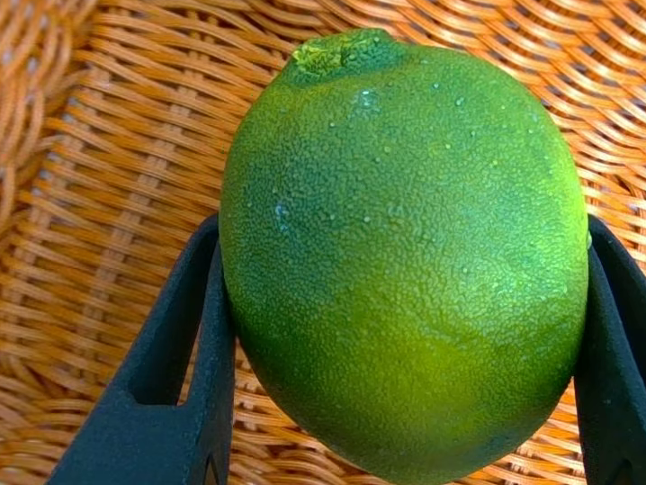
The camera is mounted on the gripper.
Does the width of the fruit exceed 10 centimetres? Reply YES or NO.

NO

